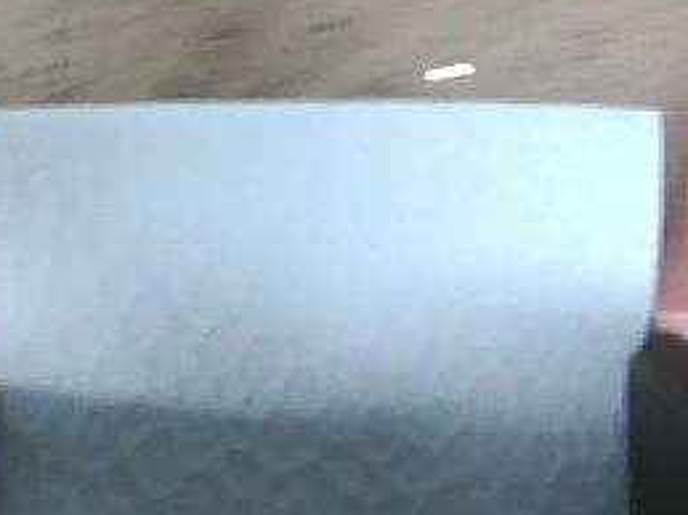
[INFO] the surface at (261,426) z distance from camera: 10.3cm
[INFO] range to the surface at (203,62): 25.3cm
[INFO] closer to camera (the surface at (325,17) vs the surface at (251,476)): The surface at (251,476)
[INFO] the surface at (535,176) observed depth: 10.4cm
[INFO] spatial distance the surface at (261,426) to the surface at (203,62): 16.0cm
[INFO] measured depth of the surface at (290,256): 10.2cm
